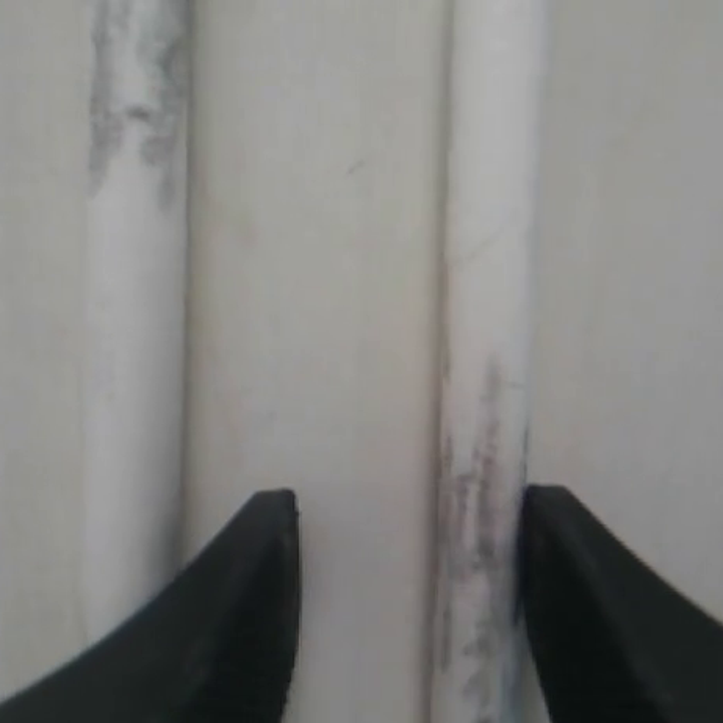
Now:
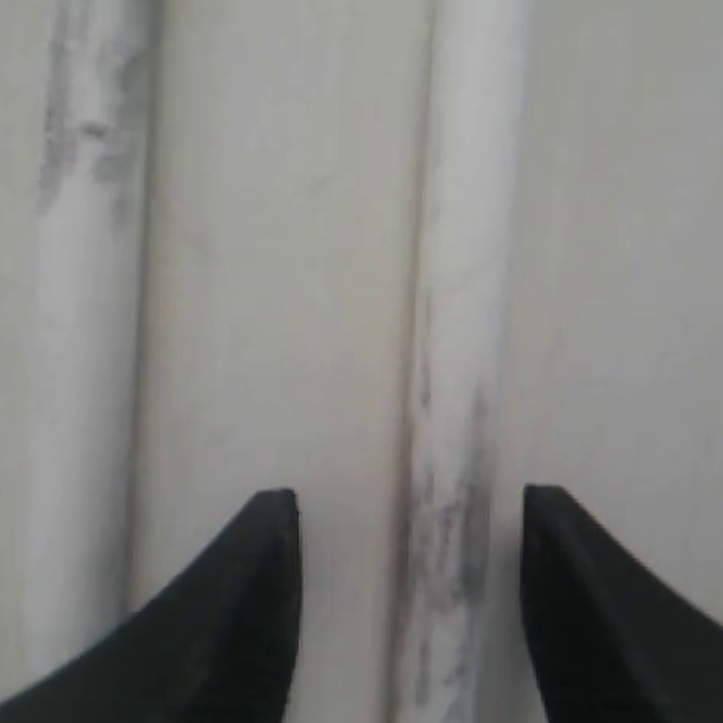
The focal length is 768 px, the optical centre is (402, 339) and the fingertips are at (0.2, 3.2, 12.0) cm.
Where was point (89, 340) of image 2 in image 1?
[140, 319]
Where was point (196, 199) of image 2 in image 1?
[236, 180]
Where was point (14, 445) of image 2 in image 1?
[71, 425]
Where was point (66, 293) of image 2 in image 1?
[116, 272]
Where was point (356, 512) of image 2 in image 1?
[391, 486]
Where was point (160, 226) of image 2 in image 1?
[202, 206]
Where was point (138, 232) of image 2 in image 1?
[183, 212]
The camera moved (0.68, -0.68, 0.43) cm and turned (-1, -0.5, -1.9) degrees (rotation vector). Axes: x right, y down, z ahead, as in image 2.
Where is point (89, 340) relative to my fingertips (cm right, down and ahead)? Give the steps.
In image 1: (140, 319)
Lens distortion: small
Without the rotation = (140, 319) rotated by (1, 0.5, 1.9) degrees = (148, 297)
Parallax in x = 148 − 89 = 59 px
Pixels from centre = 148 − 402 = -254 px
Depth = (focal length × move right − pixels from centre × move ahead) ÷ parallax = (768 × 0.68 − (-254) × 0.43) ÷ 59 = (522.24 − (-109.22)) ÷ 59 = 631.46 ÷ 59 = 10.7 cm
Right of the camera = (x − centre x) × depth ÷ focal length = (89 − 402) × 10.7 ÷ 768 = -4.4 cm
Down from the camera = (y − centre y) × depth ÷ focal length = (340 − 339) × 10.7 ÷ 768 = 0.0 cm
Offset = (right, down, depth) − fingertips = (-4.4, 0.0, 10.7) − (0.2, 3.2, 12.0) = (-4.6, -3.2, -1.3) cm
Between the fingers? no
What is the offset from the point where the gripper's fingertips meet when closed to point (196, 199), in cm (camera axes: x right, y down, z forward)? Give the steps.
In image 1: (236, 180)
Lens distortion: small
Without the rotation = (236, 180) rotated by (1, 0.5, 1.9) degrees = (248, 161)
Parallax in x = 248 − 196 = 52 px
Pixels from centre = 248 − 402 = -154 px
Depth = (focal length × move right − pixels from centre × move ahead) ÷ parallax = (768 × 0.68 − (-154) × 0.43) ÷ 52 = (522.24 − (-66.22)) ÷ 52 = 588.46 ÷ 52 = 11.3 cm
Right of the camera = (x − centre x) × depth ÷ focal length = (196 − 402) × 11.3 ÷ 768 = -3.0 cm
Down from the camera = (y − centre y) × depth ÷ focal length = (199 − 339) × 11.3 ÷ 768 = -2.1 cm
Offset = (right, down, depth) − fingertips = (-3.0, -2.1, 11.3) − (0.2, 3.2, 12.0) = (-3.2, -5.3, -0.7) cm
Between the fingers? no
